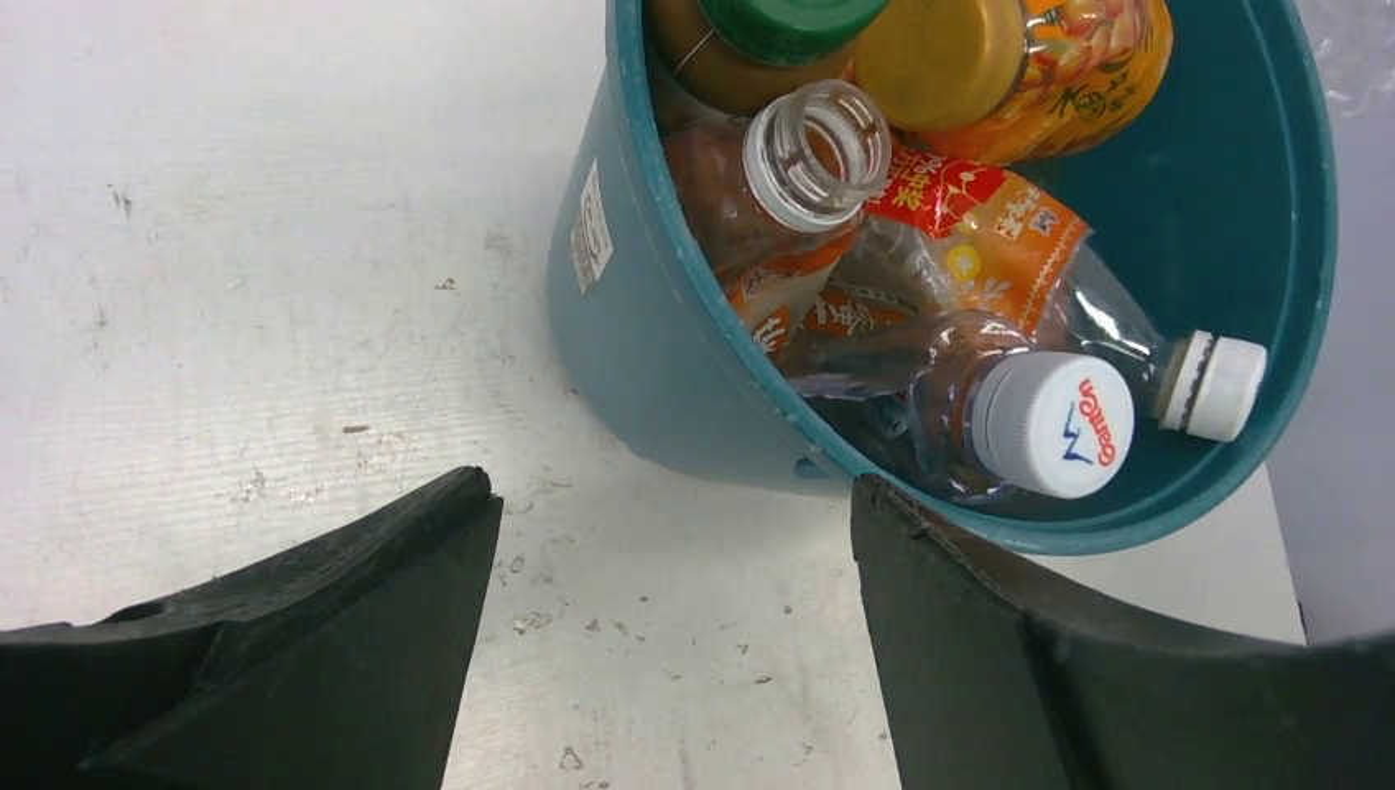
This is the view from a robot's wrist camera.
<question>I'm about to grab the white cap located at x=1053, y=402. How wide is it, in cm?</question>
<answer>3 cm</answer>
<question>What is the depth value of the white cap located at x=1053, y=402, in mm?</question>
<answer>149 mm</answer>
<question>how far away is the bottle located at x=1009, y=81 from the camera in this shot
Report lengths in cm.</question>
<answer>18 cm</answer>
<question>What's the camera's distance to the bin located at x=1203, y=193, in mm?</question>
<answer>260 mm</answer>
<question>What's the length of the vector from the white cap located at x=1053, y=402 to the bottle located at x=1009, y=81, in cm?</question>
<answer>9 cm</answer>
